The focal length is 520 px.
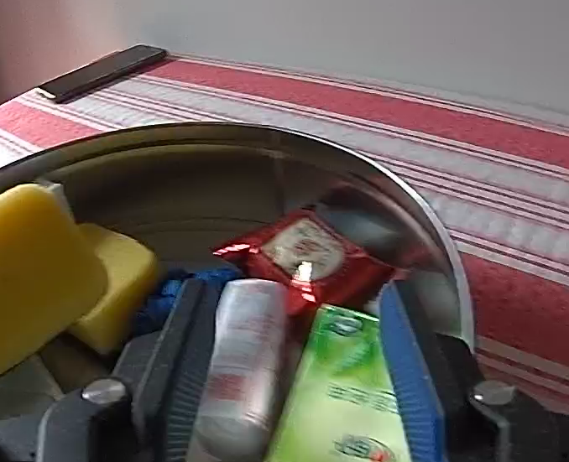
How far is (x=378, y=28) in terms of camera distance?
43.0cm

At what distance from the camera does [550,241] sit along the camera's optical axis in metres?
0.275

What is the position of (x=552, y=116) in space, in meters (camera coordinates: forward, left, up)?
(0.404, -0.236, 0.095)

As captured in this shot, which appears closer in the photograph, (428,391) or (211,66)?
(428,391)

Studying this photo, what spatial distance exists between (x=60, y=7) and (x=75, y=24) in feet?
0.141

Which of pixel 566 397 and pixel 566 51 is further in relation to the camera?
pixel 566 51

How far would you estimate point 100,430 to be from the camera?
7.1 centimetres

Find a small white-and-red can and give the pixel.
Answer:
[243,363]

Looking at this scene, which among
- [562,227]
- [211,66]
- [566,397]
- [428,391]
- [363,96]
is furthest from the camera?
[211,66]

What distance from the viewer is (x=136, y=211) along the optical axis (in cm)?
29.7

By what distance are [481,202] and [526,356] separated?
129mm

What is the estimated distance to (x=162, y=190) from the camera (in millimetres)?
297

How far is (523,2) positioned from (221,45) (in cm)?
33.0

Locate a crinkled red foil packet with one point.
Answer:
(306,254)

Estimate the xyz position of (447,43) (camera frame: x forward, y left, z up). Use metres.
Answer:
(0.411, -0.142, 0.160)

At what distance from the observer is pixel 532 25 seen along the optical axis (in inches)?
14.65

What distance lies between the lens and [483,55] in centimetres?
40.5

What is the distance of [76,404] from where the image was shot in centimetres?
7.5

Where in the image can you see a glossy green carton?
(340, 413)
